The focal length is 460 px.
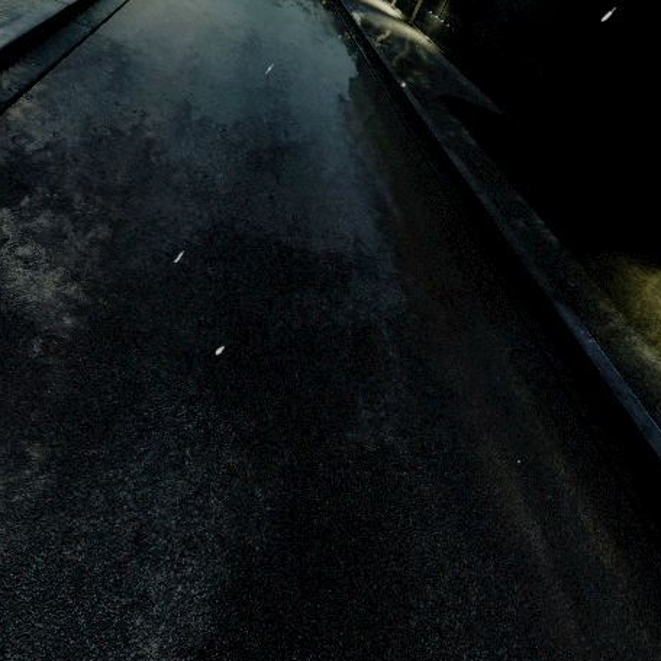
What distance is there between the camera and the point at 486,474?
4036mm

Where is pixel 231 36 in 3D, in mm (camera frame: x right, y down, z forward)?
(-2410, -7124, 10727)

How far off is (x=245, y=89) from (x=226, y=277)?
5745 millimetres

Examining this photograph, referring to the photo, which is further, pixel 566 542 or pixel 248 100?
pixel 248 100

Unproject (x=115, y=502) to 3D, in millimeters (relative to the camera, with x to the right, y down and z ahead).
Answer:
(-1260, 994, 2759)

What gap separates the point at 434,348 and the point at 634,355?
3967 millimetres

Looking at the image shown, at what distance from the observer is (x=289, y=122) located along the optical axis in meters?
8.13

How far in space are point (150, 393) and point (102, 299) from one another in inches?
39.3

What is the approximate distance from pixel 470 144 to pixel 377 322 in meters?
9.49

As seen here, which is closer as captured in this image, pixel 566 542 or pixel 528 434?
pixel 566 542

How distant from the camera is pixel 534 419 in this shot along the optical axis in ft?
15.8

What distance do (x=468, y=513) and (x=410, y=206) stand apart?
202 inches

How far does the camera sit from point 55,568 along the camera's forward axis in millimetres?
2438

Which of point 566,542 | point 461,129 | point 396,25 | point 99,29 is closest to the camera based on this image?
point 566,542

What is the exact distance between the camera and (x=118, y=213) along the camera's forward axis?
456 centimetres

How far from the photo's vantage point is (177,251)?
14.8 ft

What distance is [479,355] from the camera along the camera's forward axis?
5.23 meters

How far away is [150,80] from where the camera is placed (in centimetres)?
715

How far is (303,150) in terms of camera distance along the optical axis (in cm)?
749

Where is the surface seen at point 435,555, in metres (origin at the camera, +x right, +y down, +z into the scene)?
(0.72, 1.54, 3.33)

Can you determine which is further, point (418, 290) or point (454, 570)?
point (418, 290)

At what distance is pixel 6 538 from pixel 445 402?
11.3ft

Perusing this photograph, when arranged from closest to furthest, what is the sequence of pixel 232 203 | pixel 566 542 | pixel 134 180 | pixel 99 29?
pixel 566 542, pixel 134 180, pixel 232 203, pixel 99 29
